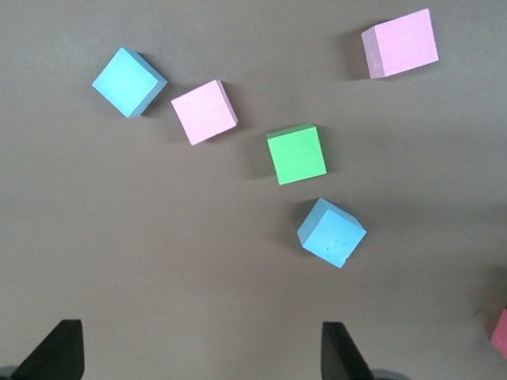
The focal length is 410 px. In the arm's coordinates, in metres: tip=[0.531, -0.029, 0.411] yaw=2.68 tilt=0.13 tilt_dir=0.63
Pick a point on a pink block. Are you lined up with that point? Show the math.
Pink block: pixel (399, 45)
Spot straight below the gripper: (238, 175)
Offset right in the picture ≈ 0.189 m
Offset up in the picture ≈ 0.161 m
Picture right, in the arm's axes = (cos(yaw), sin(yaw)) = (cos(2.68), sin(2.68)) = (-0.895, 0.445)
Picture up, in the arm's axes = (-sin(yaw), cos(yaw)) = (-0.445, -0.895)
Move = offset right * picture right + offset up * picture up = 0.189 * (-0.895, 0.445) + 0.161 * (-0.445, -0.895) = (-0.241, -0.060) m
New position = tip + move = (0.531, -0.029) + (-0.241, -0.060) = (0.290, -0.089) m
Length of the move = sqrt((-0.241)^2 + (-0.060)^2) = 0.248 m
Lined up (within 0.02 m)? 0.248 >= 0.02, so no
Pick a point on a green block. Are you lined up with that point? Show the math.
Green block: pixel (294, 146)
Spot straight below the gripper: (238, 175)
Offset right in the picture ≈ 0.072 m
Offset up in the picture ≈ 0.047 m
Picture right, in the arm's axes = (cos(yaw), sin(yaw)) = (cos(2.68), sin(2.68)) = (-0.895, 0.445)
Picture up, in the arm's axes = (-sin(yaw), cos(yaw)) = (-0.445, -0.895)
Move = offset right * picture right + offset up * picture up = 0.072 * (-0.895, 0.445) + 0.047 * (-0.445, -0.895) = (-0.085, -0.010) m
New position = tip + move = (0.531, -0.029) + (-0.085, -0.010) = (0.446, -0.039) m
Length of the move = sqrt((-0.085)^2 + (-0.010)^2) = 0.086 m
Lined up (within 0.02 m)? 0.086 >= 0.02, so no
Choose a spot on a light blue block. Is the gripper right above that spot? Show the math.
Light blue block: pixel (130, 82)
Spot straight below the gripper: (238, 175)
Offset right in the picture ≈ -0.128 m
Offset up in the picture ≈ 0.126 m
Picture right, in the arm's axes = (cos(yaw), sin(yaw)) = (cos(2.68), sin(2.68)) = (-0.895, 0.445)
Picture up, in the arm's axes = (-sin(yaw), cos(yaw)) = (-0.445, -0.895)
Move = offset right * picture right + offset up * picture up = -0.128 * (-0.895, 0.445) + 0.126 * (-0.445, -0.895) = (0.058, -0.170) m
New position = tip + move = (0.531, -0.029) + (0.058, -0.170) = (0.589, -0.199) m
Length of the move = sqrt(0.058^2 + (-0.170)^2) = 0.180 m
Lined up (within 0.02 m)? 0.180 >= 0.02, so no
